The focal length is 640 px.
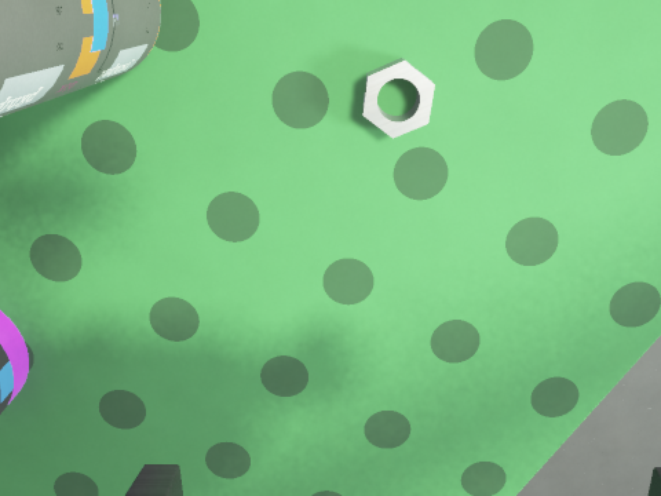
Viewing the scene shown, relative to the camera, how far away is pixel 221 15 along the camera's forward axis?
0.820ft

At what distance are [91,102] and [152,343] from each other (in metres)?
0.112

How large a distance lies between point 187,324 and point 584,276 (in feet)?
0.595

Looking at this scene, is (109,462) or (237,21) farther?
(109,462)

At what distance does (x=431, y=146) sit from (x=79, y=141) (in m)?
0.146

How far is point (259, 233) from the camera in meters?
0.283

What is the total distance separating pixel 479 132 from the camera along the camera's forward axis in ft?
0.864

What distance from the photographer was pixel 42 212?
28.2 cm

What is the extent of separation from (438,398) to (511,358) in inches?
1.58

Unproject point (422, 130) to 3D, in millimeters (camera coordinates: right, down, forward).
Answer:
(38, -48, 264)

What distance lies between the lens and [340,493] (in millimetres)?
334

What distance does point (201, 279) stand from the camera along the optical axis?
0.292m

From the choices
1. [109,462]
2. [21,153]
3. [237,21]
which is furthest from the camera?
[109,462]

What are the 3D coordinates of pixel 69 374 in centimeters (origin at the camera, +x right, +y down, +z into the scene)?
(-12.5, 6.0, 31.2)

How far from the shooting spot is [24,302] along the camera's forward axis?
0.299 meters

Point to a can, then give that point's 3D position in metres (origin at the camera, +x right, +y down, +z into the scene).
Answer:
[13, 55], at (-0.069, -0.042, 0.142)

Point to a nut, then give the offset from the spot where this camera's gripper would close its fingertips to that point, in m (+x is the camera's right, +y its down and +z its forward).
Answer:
(405, 119), offset (0.014, -0.096, 0.133)

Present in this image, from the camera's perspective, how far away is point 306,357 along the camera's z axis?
1.000ft
